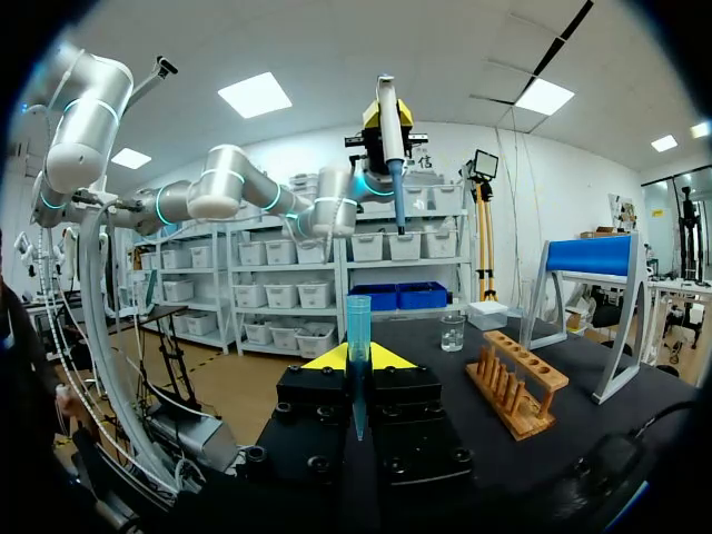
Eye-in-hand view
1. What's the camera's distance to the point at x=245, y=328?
2.22 metres.
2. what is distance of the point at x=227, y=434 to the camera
0.71 metres.
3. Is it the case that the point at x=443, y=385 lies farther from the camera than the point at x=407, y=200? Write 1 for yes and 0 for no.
0
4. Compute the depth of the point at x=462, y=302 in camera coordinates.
2.04 metres.
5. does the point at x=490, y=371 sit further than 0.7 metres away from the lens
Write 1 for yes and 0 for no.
0
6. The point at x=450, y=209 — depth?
1.94 metres.
